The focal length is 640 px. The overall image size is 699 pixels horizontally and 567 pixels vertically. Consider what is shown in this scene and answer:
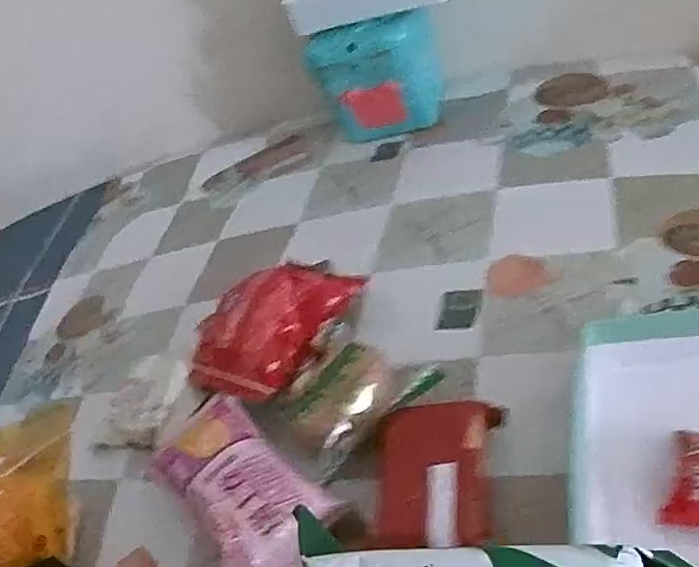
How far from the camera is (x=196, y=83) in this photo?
53.0cm

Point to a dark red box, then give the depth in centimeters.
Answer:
[433, 479], 22.2 centimeters

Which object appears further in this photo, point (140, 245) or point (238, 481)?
point (140, 245)

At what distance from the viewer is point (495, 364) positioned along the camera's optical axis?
0.277 metres

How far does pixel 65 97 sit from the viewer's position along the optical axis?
1.848 ft

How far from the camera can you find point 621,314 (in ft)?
0.882

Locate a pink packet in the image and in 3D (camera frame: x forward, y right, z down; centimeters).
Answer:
[239,500], at (24.2, -4.6, 8.4)

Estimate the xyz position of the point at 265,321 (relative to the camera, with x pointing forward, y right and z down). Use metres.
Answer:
(0.305, -0.040, 0.017)

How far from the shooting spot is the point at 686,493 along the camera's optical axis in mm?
189

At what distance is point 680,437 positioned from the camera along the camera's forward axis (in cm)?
20.5

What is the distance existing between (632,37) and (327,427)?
36.0 centimetres

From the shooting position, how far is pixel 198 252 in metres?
0.445

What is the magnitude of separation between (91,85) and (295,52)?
0.206 metres

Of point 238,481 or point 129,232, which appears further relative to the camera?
point 129,232

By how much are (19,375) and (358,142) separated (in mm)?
310

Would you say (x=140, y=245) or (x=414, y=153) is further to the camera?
(x=140, y=245)

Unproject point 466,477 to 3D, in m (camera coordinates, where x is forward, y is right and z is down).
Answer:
(0.217, 0.041, 0.069)

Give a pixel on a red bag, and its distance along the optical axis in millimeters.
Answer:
(275, 329), 303 millimeters

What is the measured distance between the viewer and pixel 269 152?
0.505 meters

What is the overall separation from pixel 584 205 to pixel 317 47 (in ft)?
0.678
